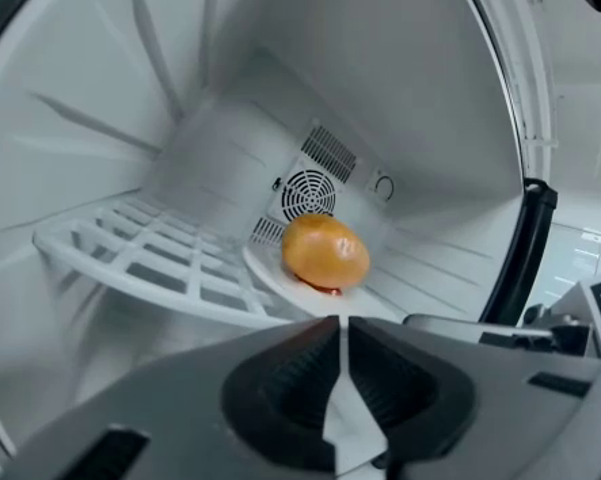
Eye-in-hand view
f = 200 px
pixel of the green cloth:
Not in frame.
depth of the spot at pixel (415, 159):
10.4 inches.
the spot at pixel (502, 301) camera depth:
7.2 inches.
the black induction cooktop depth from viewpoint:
No black induction cooktop in this image.
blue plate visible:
No.
